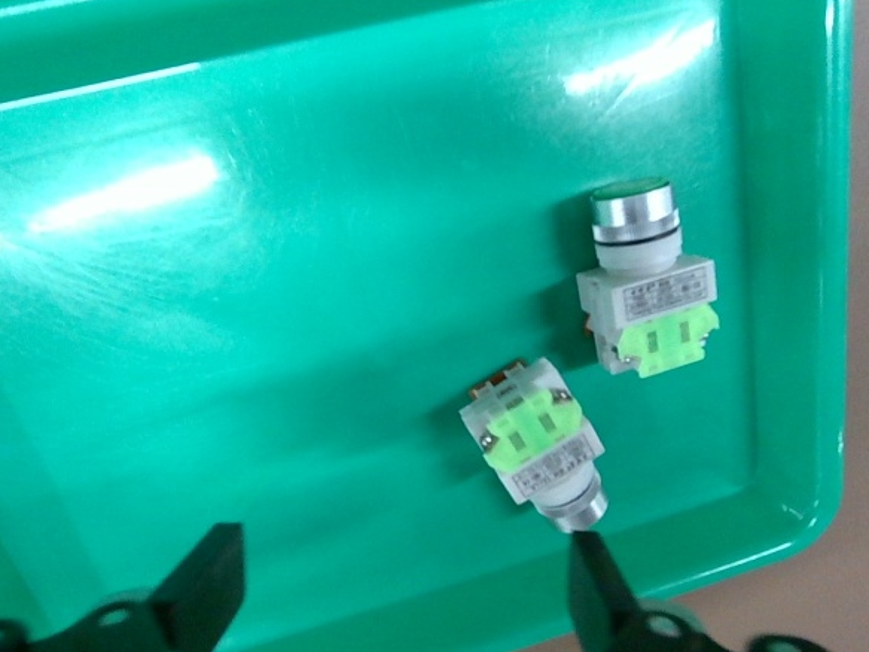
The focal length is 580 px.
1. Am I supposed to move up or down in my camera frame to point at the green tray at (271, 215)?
up
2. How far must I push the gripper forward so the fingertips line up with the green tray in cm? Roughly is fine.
3 centimetres
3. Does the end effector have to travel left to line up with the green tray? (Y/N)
Y
